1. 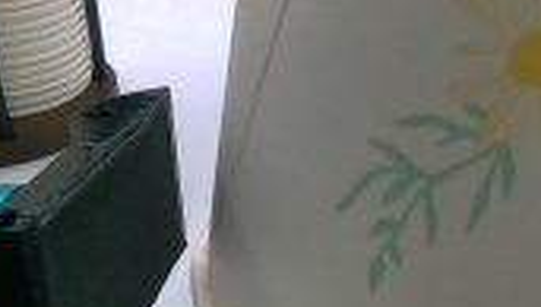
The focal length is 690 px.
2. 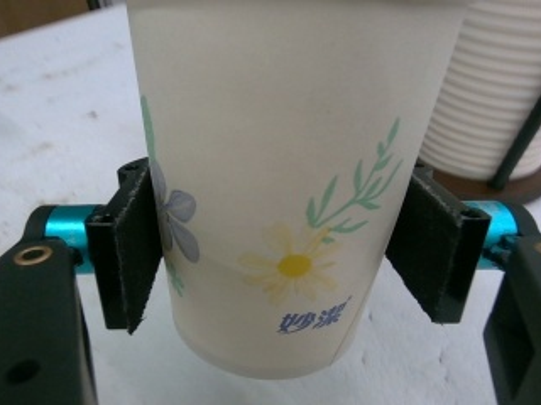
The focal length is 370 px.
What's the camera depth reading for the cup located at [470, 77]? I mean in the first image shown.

Estimated at 7.4cm.

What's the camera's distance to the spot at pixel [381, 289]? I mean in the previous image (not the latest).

The camera is 8.4cm from the spot at pixel [381, 289].

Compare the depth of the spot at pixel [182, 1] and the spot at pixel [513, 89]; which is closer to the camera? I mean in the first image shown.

That would be the spot at pixel [513, 89].

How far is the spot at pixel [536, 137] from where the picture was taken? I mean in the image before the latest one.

I'd say 7.5cm.

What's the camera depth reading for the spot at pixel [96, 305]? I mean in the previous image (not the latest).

The spot at pixel [96, 305] sits about 8.1cm away.

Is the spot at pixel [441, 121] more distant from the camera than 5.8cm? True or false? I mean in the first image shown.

True.

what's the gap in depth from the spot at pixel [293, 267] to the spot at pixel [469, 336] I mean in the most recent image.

Looks like 7.6cm.

